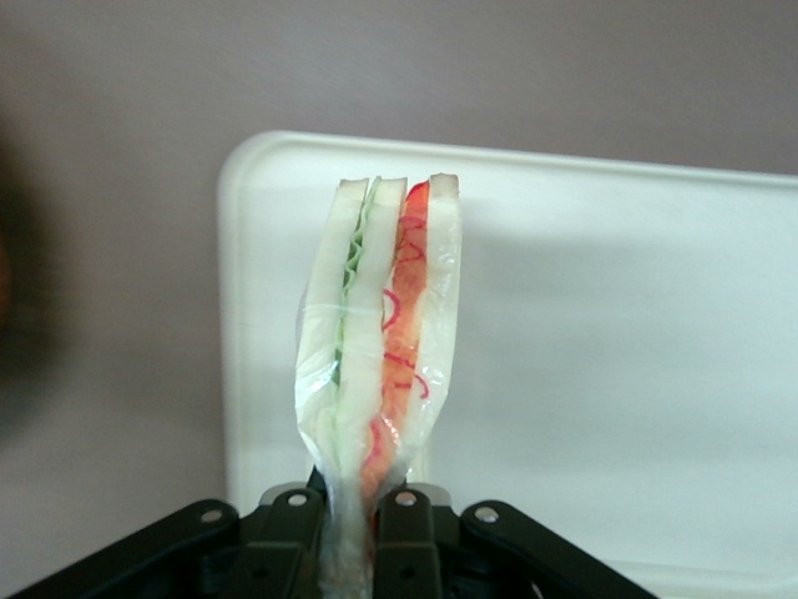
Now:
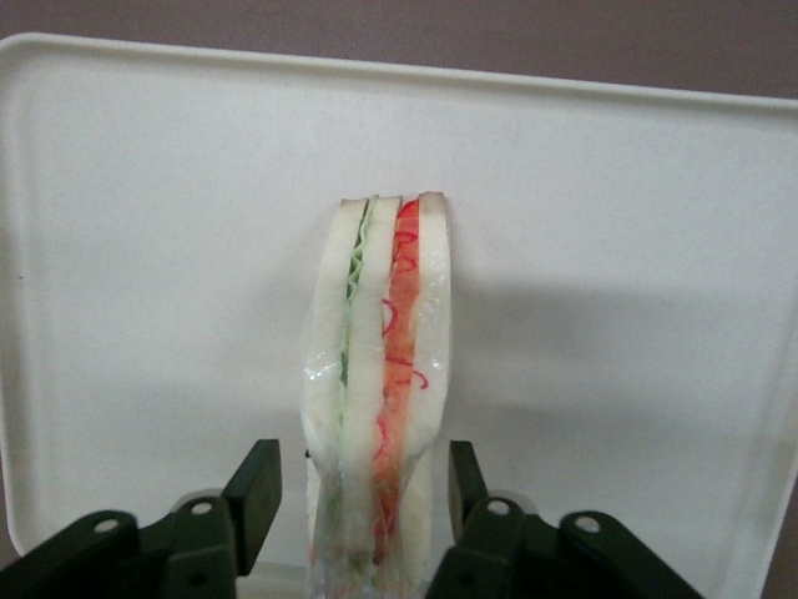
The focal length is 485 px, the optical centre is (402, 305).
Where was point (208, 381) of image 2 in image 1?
hidden
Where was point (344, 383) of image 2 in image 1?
moved
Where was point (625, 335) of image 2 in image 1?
[755, 366]
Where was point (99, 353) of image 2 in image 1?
hidden
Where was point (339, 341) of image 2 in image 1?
moved
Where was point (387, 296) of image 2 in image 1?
moved
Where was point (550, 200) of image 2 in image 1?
[706, 262]
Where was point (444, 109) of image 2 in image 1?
[627, 190]
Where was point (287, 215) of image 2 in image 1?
[488, 274]
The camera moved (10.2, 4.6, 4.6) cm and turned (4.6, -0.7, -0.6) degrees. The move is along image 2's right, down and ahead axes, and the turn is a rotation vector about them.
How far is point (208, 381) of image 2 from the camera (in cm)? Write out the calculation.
Same point in image 1: hidden, so can't triangulate
Estimated depth ≈ 23.6 cm
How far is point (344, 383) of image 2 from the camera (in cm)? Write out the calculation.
Same point in image 1: it moved, so can't triangulate
Estimated depth ≈ 15.4 cm
